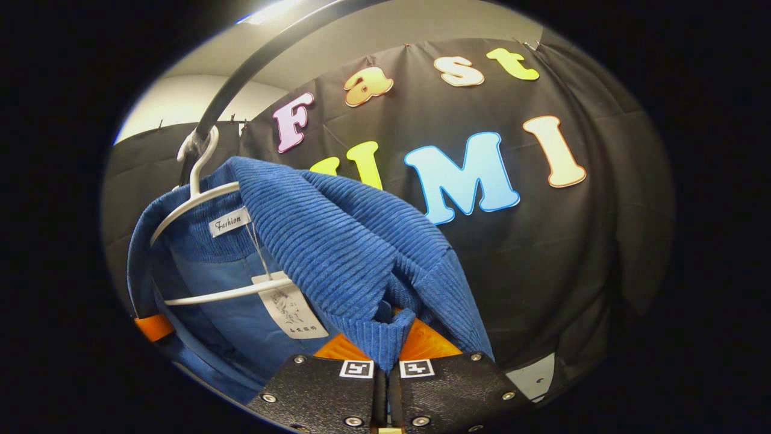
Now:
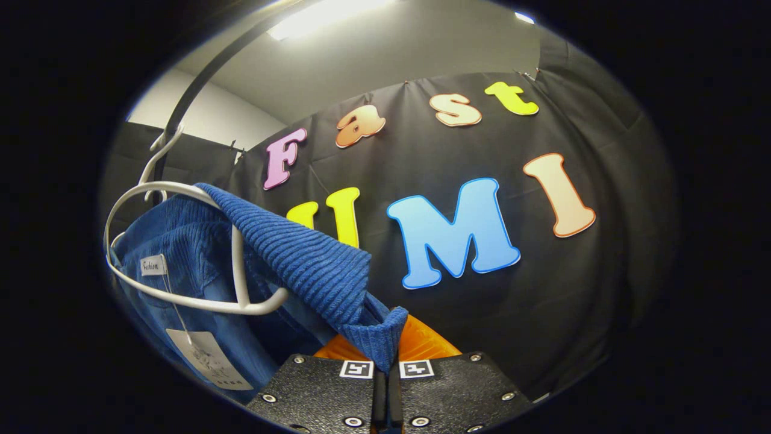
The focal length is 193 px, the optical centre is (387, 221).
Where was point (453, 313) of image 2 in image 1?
[466, 244]
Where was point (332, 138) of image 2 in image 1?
[341, 99]
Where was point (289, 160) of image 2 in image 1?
[300, 123]
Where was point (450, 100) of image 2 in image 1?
[453, 62]
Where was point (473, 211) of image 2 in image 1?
[479, 160]
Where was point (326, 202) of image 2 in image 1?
[347, 156]
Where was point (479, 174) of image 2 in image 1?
[483, 128]
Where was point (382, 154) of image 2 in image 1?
[393, 111]
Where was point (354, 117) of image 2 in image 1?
[360, 78]
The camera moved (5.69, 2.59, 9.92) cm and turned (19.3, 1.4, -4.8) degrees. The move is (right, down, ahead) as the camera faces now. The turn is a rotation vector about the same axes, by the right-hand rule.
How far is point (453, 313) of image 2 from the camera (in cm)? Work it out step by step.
Match in image 1: (466, 244)
Lens distortion: too large to triangulate
Depth ≈ 43.9 cm
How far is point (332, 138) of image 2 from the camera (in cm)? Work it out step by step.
Match in image 1: (341, 99)
Lens distortion: too large to triangulate
Depth ≈ 73.7 cm
